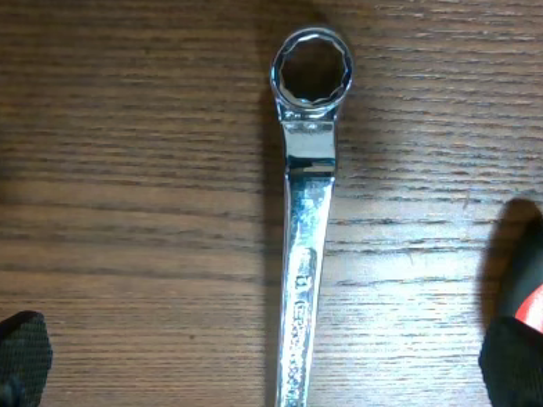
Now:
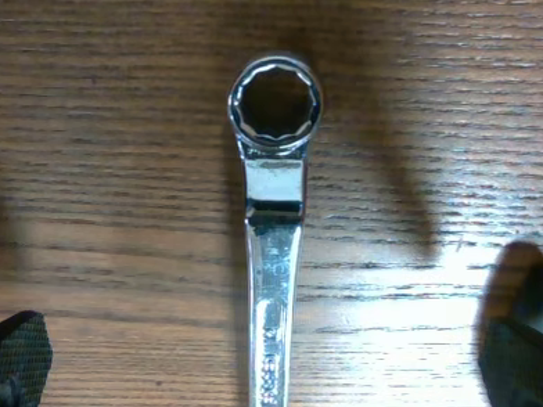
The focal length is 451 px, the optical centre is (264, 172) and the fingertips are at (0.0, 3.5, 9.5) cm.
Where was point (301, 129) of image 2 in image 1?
[333, 93]
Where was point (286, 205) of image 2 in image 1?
[321, 161]
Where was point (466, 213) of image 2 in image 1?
[472, 173]
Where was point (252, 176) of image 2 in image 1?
[290, 136]
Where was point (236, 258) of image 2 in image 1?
[268, 215]
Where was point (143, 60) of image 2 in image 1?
[192, 33]
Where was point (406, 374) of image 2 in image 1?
[417, 324]
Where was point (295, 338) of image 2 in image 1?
[321, 291]
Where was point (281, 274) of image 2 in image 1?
[315, 227]
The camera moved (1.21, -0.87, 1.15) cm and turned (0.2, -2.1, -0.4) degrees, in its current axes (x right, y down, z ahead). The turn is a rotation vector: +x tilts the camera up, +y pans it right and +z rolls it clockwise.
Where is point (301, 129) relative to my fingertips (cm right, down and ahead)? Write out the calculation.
In image 1: (333, 93)
Lens distortion: small
Without the rotation = (333, 93) rotated by (-0.2, 2.1, 0.4) degrees = (351, 95)
Disparity in x = 351 - 301 = 50 px
Pixels from centre = 351 - 264 = 87 px
Depth = (focal length * move right - pixels from centre * move ahead) / disparity = (451 * 1.21 - 87 * 1.15) / 50 = (545.71 - 100.05) / 50 = 445.66 / 50 = 8.9 cm
Right of the camera = (x - centre x) * depth / focal length = (301 - 264) * 8.9 / 451 = 0.7 cm
Down from the camera = (y - centre y) * depth / focal length = (129 - 172) * 8.9 / 451 = -0.8 cm
Offset = (right, down, depth) - fingertips = (0.7, -0.8, 8.9) - (0.0, 3.5, 9.5) = (0.7, -4.3, -0.6) cm
Would the fingertips close on that exact spot? no
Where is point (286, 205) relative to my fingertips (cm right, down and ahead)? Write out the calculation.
In image 1: (321, 161)
Lens distortion: small
Without the rotation = (321, 161) rotated by (-0.2, 2.1, 0.4) degrees = (338, 163)
Disparity in x = 338 - 286 = 52 px
Pixels from centre = 338 - 264 = 74 px
Depth = (focal length * move right - pixels from centre * move ahead) / disparity = (451 * 1.21 - 74 * 1.15) / 52 = (545.71 - 85.1) / 52 = 460.61 / 52 = 8.9 cm
Right of the camera = (x - centre x) * depth / focal length = (286 - 264) * 8.9 / 451 = 0.4 cm
Down from the camera = (y - centre y) * depth / focal length = (205 - 172) * 8.9 / 451 = 0.7 cm
Offset = (right, down, depth) - fingertips = (0.4, 0.7, 8.9) - (0.0, 3.5, 9.5) = (0.4, -2.8, -0.6) cm
Would the fingertips close on that exact spot? no
